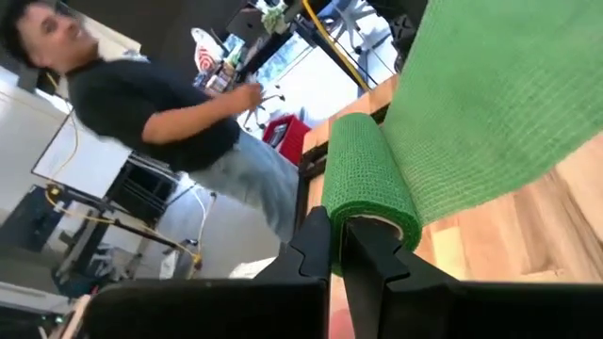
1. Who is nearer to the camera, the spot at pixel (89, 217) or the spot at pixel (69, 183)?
The spot at pixel (89, 217).
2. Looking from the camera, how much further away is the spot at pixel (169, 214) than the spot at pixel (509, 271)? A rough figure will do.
4.5 metres.
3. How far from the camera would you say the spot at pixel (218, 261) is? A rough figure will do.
2.9 metres.
